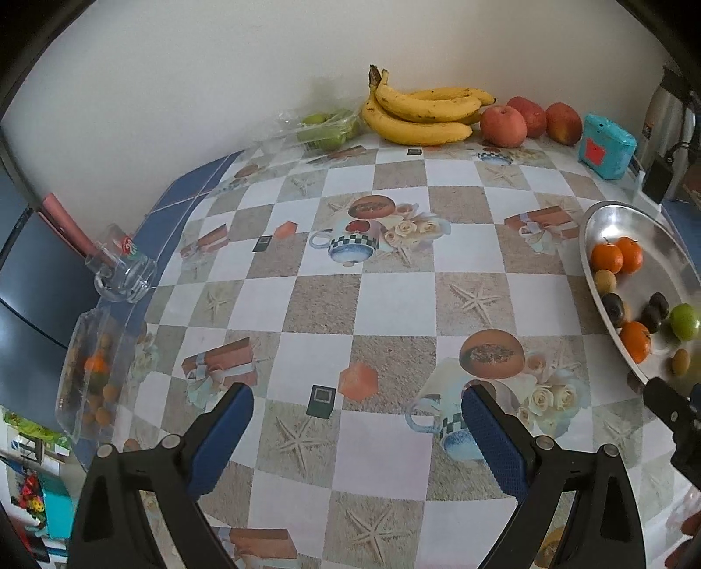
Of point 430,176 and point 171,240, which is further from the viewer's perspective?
point 171,240

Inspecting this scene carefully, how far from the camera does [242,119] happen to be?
447mm

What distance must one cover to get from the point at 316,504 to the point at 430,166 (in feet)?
1.250

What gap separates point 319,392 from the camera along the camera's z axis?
0.201m

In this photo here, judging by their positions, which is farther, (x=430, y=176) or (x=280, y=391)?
(x=430, y=176)

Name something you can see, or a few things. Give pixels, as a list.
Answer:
- teal box [607, 147]
- glass mug [121, 267]
- clear box [83, 368]
- tray [614, 219]

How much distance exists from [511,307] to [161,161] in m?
0.859

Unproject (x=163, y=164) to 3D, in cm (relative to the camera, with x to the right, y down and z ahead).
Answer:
(-54.3, -40.8, 53.7)

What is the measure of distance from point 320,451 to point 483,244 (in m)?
0.231

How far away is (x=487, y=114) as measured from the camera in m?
0.281

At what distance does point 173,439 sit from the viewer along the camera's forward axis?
0.064m

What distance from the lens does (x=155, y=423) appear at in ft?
0.718

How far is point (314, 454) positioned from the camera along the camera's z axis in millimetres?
178

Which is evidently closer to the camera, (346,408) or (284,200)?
(346,408)

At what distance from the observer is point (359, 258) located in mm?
260

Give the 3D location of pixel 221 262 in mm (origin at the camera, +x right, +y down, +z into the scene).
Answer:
(-171, -58, 311)

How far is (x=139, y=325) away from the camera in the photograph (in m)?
0.301

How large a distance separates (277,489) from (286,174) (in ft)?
1.321
